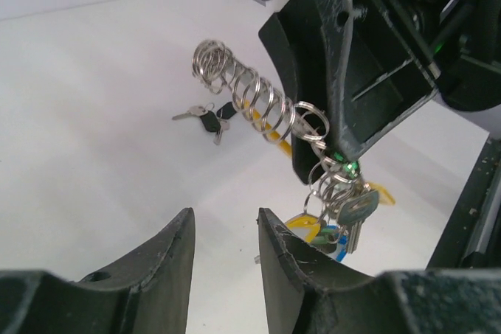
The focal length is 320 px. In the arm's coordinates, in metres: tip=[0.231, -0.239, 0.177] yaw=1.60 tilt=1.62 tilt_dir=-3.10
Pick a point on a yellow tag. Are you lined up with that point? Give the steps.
Yellow tag: at (387, 200)
Spot straight below the gripper: (191, 327)
Gap right in the image ≈ 0.241 m
Gap up in the image ≈ 0.169 m
Image right, in the arm's axes = (cos(yaw), sin(yaw)) = (cos(1.60), sin(1.60)) = (-0.029, 1.000)
Image up, in the arm's axes = (-sin(yaw), cos(yaw)) = (-1.000, -0.029)
Move = gap right · image right + gap up · image up = 0.241 · (-0.029, 1.000) + 0.169 · (-1.000, -0.029) = (-0.176, 0.236) m
Target = tip + move = (0.231, -0.239) + (-0.176, 0.236) = (0.055, -0.003) m
Distance to move = √((-0.176)² + 0.236²) = 0.294 m
Lined up (within 0.02 m)? 0.294 ≥ 0.02, so no
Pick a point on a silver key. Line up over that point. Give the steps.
Silver key: at (224, 123)
Spot straight below the gripper: (191, 327)
Gap right in the image ≈ 0.023 m
Gap up in the image ≈ 0.269 m
Image right, in the arm's axes = (cos(yaw), sin(yaw)) = (cos(1.60), sin(1.60)) = (-0.029, 1.000)
Image up, in the arm's axes = (-sin(yaw), cos(yaw)) = (-1.000, -0.029)
Move = gap right · image right + gap up · image up = 0.023 · (-0.029, 1.000) + 0.269 · (-1.000, -0.029) = (-0.270, 0.015) m
Target = tip + move = (0.231, -0.239) + (-0.270, 0.015) = (-0.039, -0.224) m
Distance to move = √((-0.270)² + 0.015²) = 0.270 m
Lined up before moving (within 0.02 m)? 0.270 ≥ 0.02, so no
